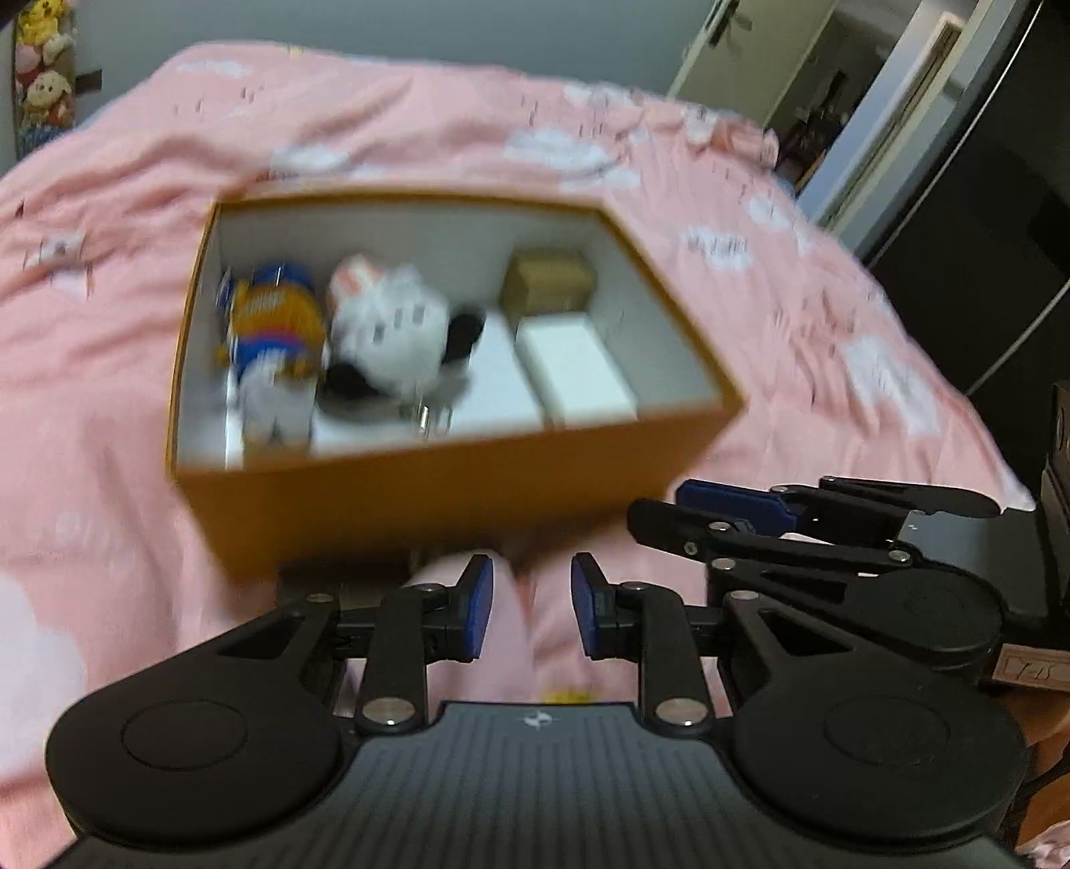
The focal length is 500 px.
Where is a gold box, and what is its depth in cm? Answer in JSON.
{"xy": [549, 285], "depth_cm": 37.6}
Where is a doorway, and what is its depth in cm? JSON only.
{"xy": [836, 101], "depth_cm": 299.2}
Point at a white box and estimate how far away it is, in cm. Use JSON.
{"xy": [576, 375], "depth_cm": 37.2}
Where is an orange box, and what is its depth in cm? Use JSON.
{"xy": [455, 468], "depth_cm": 20.7}
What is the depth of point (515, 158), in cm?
58.0
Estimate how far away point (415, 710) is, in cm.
6.1
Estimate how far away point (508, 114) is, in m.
0.58
